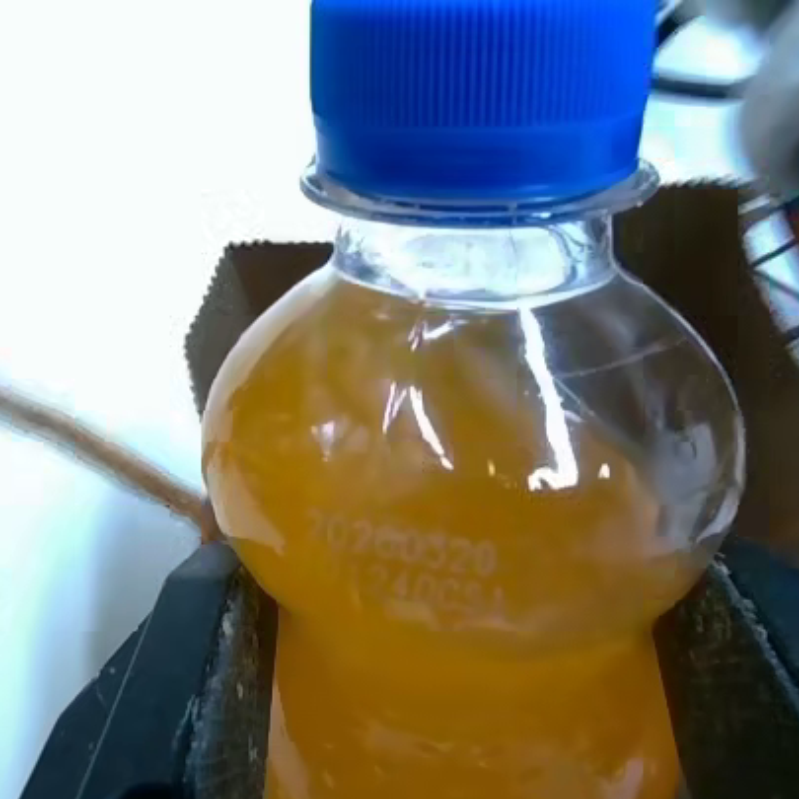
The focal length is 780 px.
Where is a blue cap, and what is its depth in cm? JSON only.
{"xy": [444, 99], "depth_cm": 5.8}
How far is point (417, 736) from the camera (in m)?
0.084
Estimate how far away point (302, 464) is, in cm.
7.5
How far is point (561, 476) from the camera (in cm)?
7.0
